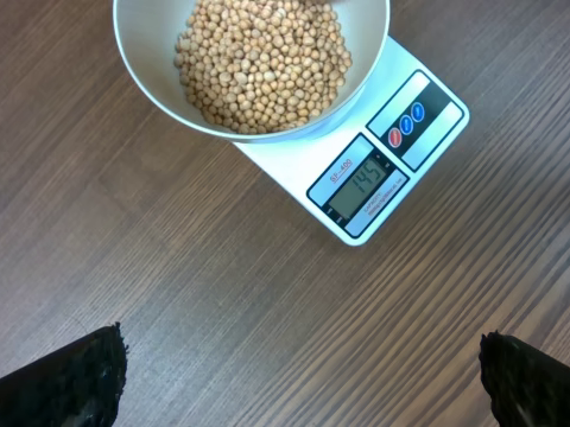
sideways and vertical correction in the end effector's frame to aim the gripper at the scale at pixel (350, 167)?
Right 1.2 in / down 1.1 in
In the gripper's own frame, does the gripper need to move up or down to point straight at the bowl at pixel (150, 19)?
Up
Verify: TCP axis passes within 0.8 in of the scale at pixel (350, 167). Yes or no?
No
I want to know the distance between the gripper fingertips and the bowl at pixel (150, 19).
9.9 in
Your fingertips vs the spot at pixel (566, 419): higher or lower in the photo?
Higher
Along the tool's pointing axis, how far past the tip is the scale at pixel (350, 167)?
8.7 in
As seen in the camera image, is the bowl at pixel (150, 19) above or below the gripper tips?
Above
